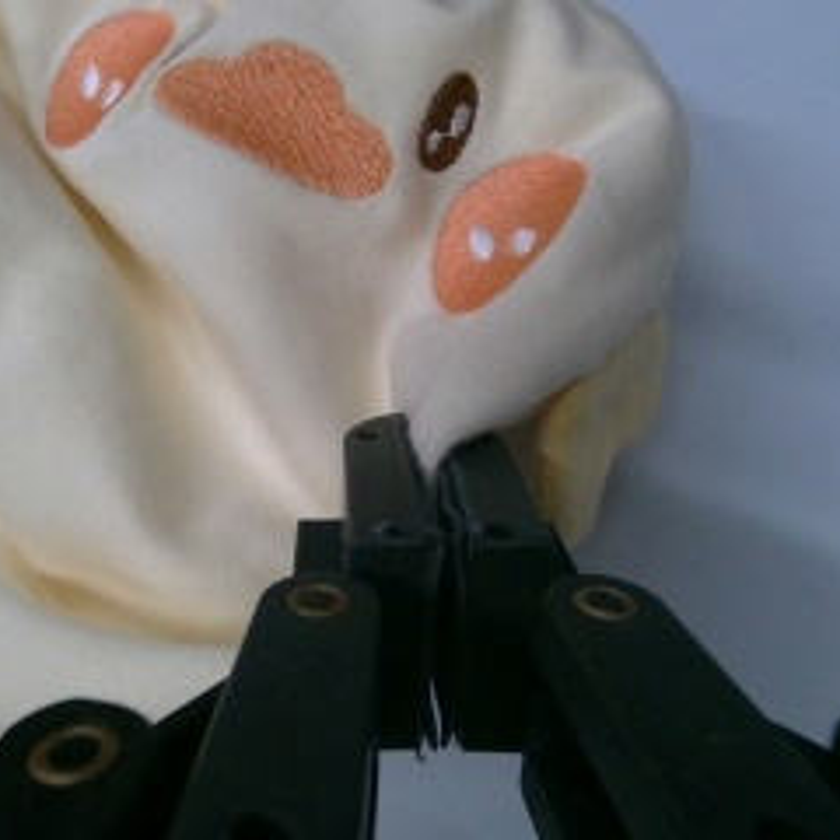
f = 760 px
If a laser pointer's dot moved from the brown eye to the beak on a screen displaying this picture, would it travel right or left? -> left
Scanning the photo from the right edge inward, does the brown eye show up later than the beak? -> no
Drag the garment at (127, 390) horizontally toward the nearest side edge of the frame. Which of its sides is at the back, right or left? -> right
